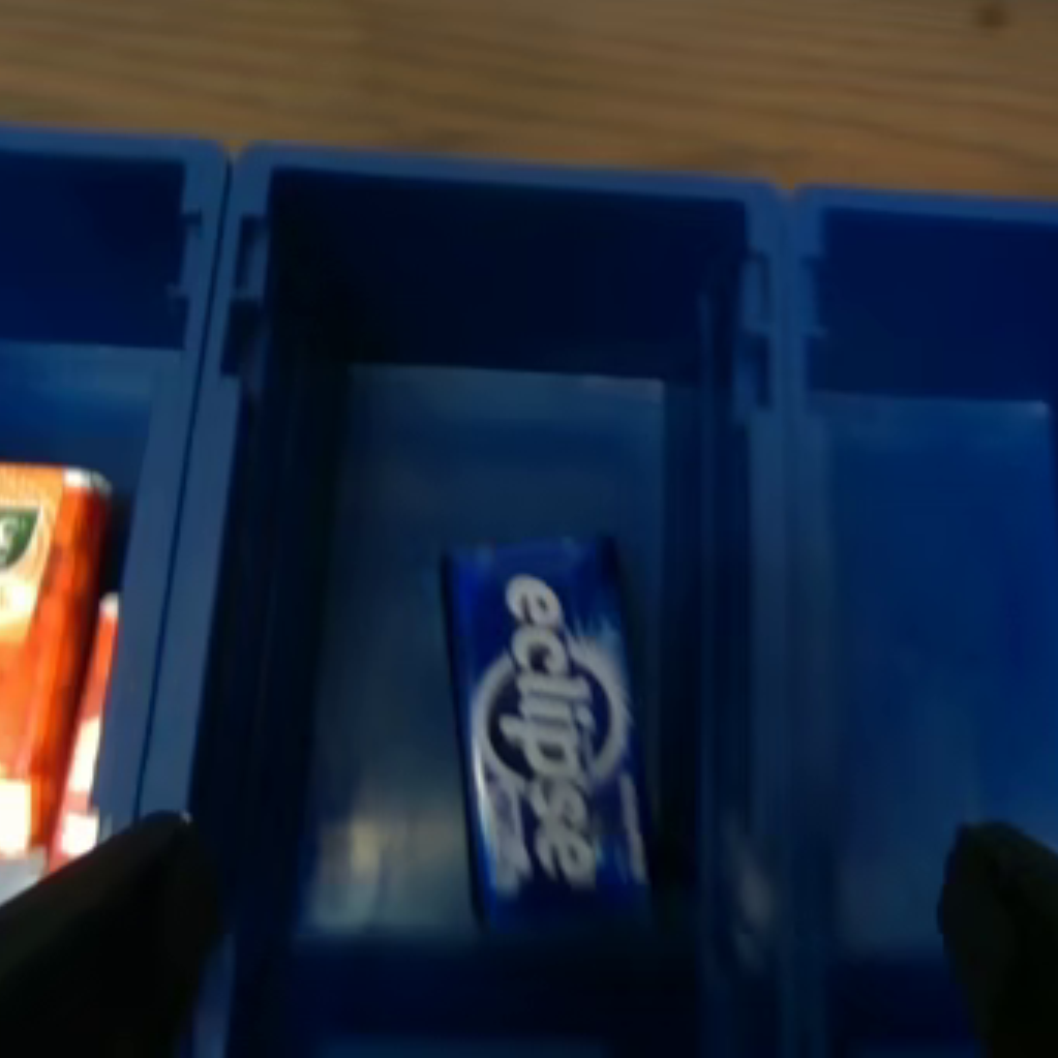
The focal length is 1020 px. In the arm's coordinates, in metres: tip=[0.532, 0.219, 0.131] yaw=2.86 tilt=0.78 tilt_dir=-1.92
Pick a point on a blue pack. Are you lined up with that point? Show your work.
Blue pack: pixel (544, 721)
Spot straight below the gripper: (555, 812)
Error right in the image: about -0.003 m
Error up in the image: about 0.018 m
Image right, in the arm's axes = (cos(yaw), sin(yaw)) = (cos(2.86), sin(2.86)) = (-0.961, 0.278)
Image up, in the arm's axes = (-sin(yaw), cos(yaw)) = (-0.278, -0.961)
Move = error right * image right + error up * image up = -0.003 * (-0.961, 0.278) + 0.018 * (-0.278, -0.961) = (-0.002, -0.018) m
New position = tip + move = (0.532, 0.219) + (-0.002, -0.018) = (0.530, 0.201) m
Length of the move = sqrt((-0.002)^2 + (-0.018)^2) = 0.018 m
Lined up (within 0.02 m)? 0.018 < 0.02, so yes
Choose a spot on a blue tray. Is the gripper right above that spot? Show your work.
Blue tray: pixel (504, 187)
Spot straight below the gripper: (555, 812)
Error right in the image: about -0.016 m
Error up in the image: about 0.108 m
Image right, in the arm's axes = (cos(yaw), sin(yaw)) = (cos(2.86), sin(2.86)) = (-0.961, 0.278)
Image up, in the arm's axes = (-sin(yaw), cos(yaw)) = (-0.278, -0.961)
Move = error right * image right + error up * image up = -0.016 * (-0.961, 0.278) + 0.108 * (-0.278, -0.961) = (-0.015, -0.108) m
New position = tip + move = (0.532, 0.219) + (-0.015, -0.108) = (0.517, 0.111) m
Length of the move = sqrt((-0.015)^2 + (-0.108)^2) = 0.109 m
Lined up (within 0.02 m)? 0.109 >= 0.02, so no
